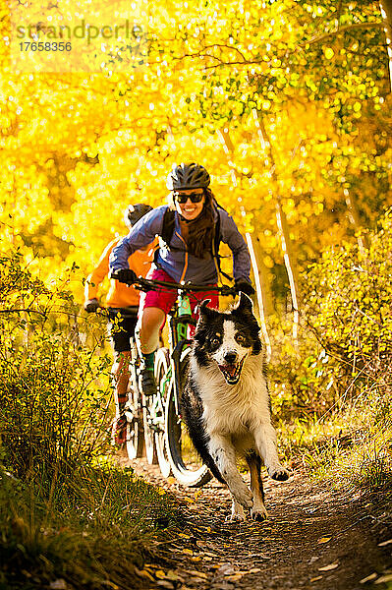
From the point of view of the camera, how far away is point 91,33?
28.8m

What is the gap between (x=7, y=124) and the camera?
33312mm

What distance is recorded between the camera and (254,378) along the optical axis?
380 inches

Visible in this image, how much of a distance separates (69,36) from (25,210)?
4943 millimetres

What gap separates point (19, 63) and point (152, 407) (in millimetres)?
18552

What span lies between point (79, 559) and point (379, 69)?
12155 mm

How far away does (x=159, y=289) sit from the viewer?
39.2 feet

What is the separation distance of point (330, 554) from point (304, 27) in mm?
9948

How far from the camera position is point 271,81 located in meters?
14.4

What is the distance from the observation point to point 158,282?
11.5m

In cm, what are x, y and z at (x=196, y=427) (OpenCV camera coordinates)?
(0, 90, 995)

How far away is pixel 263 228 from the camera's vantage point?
4219 cm

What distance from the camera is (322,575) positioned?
6.13m

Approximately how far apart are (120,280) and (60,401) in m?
3.07

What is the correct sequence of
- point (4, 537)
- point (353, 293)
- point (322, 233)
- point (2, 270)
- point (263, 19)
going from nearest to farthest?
point (4, 537) → point (2, 270) → point (353, 293) → point (263, 19) → point (322, 233)

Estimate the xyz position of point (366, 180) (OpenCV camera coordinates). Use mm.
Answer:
(4313, -2888, 37062)

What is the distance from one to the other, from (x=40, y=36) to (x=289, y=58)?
17646 millimetres

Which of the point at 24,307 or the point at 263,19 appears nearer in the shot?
the point at 24,307

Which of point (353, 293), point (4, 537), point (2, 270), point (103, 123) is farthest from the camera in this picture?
point (103, 123)

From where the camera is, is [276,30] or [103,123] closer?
[276,30]

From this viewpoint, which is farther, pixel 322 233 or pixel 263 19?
pixel 322 233

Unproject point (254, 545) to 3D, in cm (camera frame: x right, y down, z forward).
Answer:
(32, 136, 799)

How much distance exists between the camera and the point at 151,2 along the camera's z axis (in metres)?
24.8
